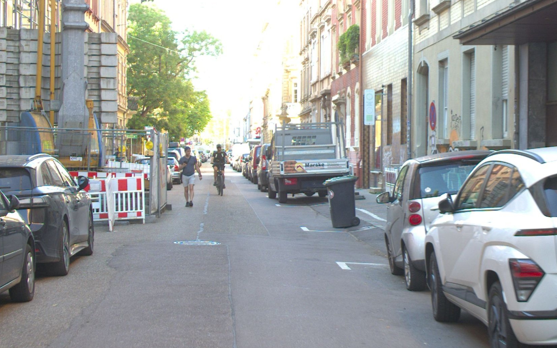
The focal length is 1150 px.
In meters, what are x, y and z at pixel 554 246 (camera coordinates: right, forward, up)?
(1.79, 7.45, -0.47)

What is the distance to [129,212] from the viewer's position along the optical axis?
24.6 metres

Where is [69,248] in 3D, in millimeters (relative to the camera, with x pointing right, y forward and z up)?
(-2547, 14021, -898)

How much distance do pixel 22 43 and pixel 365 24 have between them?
69.4 ft

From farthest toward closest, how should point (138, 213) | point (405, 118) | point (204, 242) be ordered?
point (405, 118) > point (138, 213) > point (204, 242)

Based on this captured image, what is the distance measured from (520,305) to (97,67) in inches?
874

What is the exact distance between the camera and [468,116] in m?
27.1

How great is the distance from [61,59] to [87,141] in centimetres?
321

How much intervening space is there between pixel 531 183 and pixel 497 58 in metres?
16.7

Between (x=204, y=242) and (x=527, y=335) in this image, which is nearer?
(x=527, y=335)

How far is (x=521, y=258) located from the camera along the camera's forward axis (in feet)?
25.2

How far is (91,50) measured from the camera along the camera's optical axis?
26384mm

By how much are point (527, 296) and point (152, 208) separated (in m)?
17.4

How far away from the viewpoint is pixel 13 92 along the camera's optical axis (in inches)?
1099

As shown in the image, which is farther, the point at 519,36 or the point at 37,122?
the point at 37,122

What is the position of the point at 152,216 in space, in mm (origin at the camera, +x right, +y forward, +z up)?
(-2704, 24709, -910)

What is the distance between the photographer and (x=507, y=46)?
23739 mm

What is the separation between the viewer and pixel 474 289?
945 cm

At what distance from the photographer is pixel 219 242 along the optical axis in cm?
1877

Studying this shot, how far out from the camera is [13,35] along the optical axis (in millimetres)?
27876

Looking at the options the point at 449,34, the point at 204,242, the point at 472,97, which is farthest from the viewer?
the point at 449,34

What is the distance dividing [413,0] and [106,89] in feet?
37.2

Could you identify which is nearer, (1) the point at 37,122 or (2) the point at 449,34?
(1) the point at 37,122
